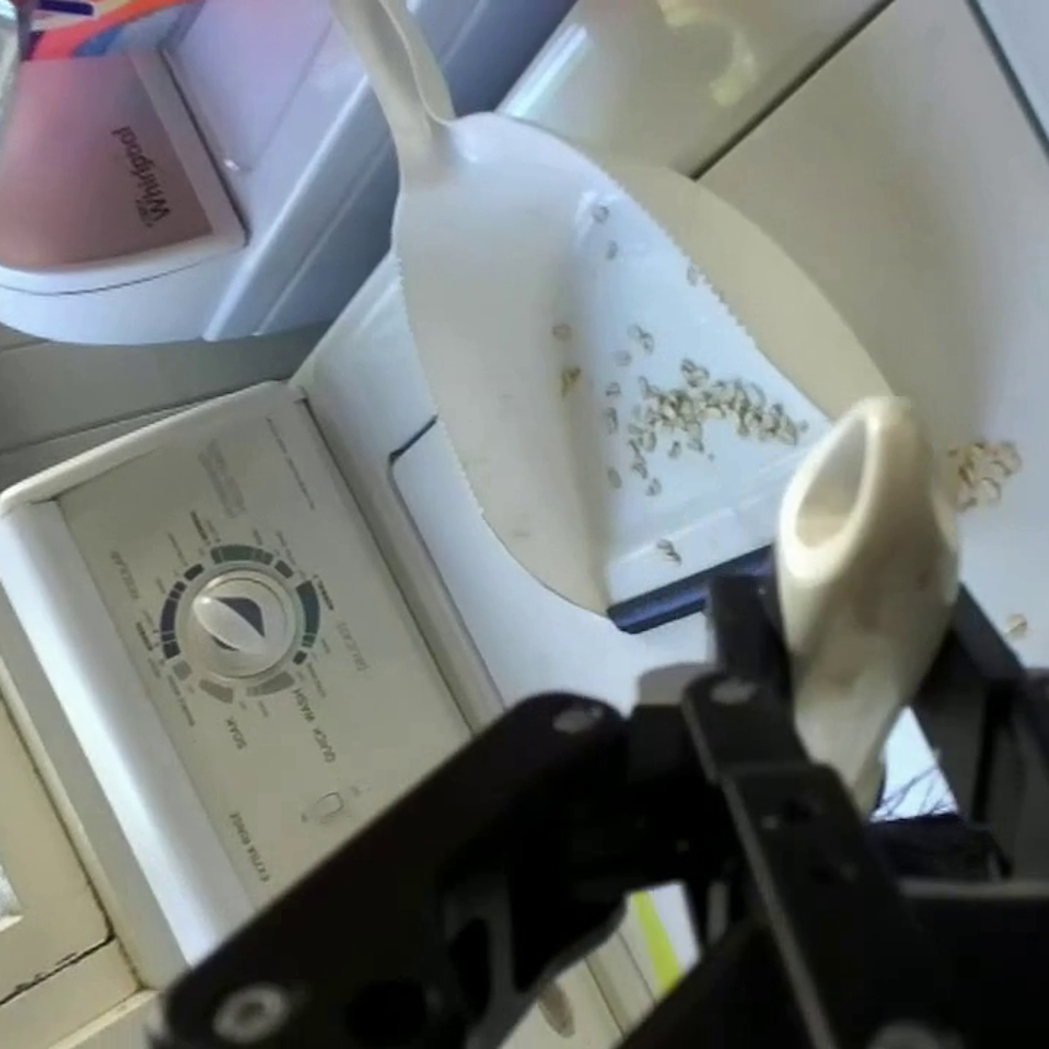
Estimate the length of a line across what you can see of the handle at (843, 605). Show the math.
Physical size ≈ 2.5 cm
Endpoints: (781, 611), (956, 595)
Size in the image = √((956 − 781)² + (611 − 595)²) = 176 px
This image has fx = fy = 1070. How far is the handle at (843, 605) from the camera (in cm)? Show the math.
Depth = focal length × physical size ÷ size in the image = 1070 × 2.5 ÷ 176 = 15.2 cm
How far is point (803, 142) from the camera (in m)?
0.38
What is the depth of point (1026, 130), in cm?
32.6
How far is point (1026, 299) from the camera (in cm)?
34.2
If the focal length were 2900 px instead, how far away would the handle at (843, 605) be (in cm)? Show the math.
Depth = focal length × physical size ÷ size in the image = 2900 × 2.5 ÷ 176 = 41.2 cm
